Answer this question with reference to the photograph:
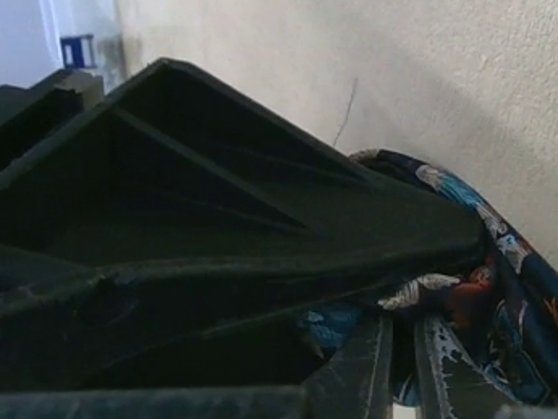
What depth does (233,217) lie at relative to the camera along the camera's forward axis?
14.2cm

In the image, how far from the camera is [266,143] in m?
0.155

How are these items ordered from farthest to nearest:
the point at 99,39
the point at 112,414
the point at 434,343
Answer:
1. the point at 99,39
2. the point at 434,343
3. the point at 112,414

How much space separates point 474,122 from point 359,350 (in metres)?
0.062

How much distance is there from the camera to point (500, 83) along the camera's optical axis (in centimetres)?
13.6

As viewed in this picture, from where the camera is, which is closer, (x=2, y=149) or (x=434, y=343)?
(x=434, y=343)

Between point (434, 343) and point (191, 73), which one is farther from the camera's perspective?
point (191, 73)

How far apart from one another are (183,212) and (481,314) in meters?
0.062

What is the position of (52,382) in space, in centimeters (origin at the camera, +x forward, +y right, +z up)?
(11.3, -3.2, -2.5)

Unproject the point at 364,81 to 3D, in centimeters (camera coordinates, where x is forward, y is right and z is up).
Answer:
(19.4, 2.4, 3.6)

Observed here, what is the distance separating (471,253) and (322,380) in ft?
0.178

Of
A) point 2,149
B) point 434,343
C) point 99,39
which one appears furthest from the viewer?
point 99,39

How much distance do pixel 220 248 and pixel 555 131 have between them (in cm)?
6.6

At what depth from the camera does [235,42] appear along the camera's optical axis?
299 millimetres

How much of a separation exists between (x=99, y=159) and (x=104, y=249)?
0.061ft

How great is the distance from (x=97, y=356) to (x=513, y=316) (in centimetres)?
7.6

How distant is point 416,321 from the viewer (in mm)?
129

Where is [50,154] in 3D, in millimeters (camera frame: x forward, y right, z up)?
(130, -38, 10)

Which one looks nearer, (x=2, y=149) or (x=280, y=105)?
(x=2, y=149)

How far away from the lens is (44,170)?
12.9 cm

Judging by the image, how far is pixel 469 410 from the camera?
85mm

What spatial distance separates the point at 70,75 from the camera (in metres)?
0.162

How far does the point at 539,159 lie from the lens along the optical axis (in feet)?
0.429
